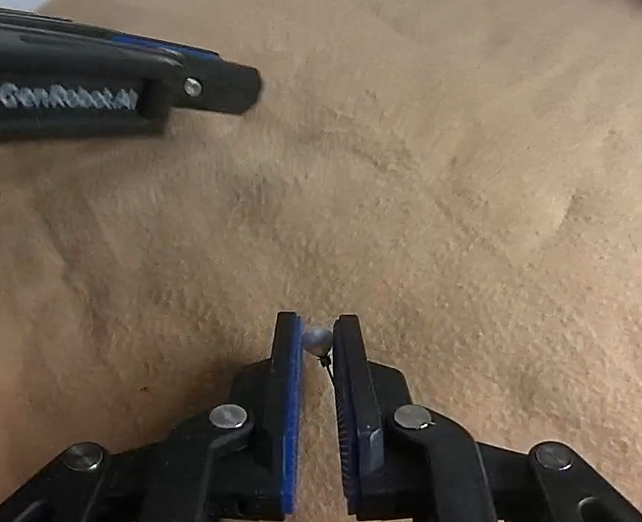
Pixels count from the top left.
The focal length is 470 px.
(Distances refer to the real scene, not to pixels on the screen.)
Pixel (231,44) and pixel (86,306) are 5.6 inches apart.
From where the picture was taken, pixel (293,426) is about 3.3 inches away.
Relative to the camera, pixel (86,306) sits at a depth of 5.8 inches.
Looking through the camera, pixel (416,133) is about 6.8 inches away.
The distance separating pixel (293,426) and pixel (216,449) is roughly 0.6 inches.
